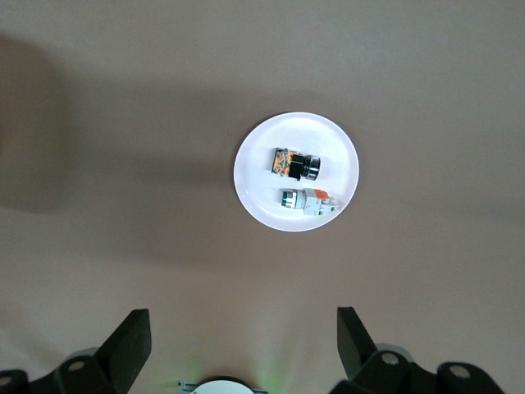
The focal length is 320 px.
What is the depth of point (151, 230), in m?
0.524
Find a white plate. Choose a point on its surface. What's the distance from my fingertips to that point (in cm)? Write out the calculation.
Where the fingertips would meet: pixel (243, 313), depth ≈ 16.4 cm
White plate: pixel (307, 133), depth ≈ 45.7 cm
Ahead = object depth - fingertip depth = 45.7 - 16.4 = 29.3 cm
Right of the fingertips ≈ 7.2 cm
Down from the fingertips ≈ -15.3 cm
Straight-line distance = √(ahead² + right² + down²) = √(29.3² + 7.2² + (-15.3)²) = 33.8 cm
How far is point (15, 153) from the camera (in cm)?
47.7
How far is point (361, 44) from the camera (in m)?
0.418
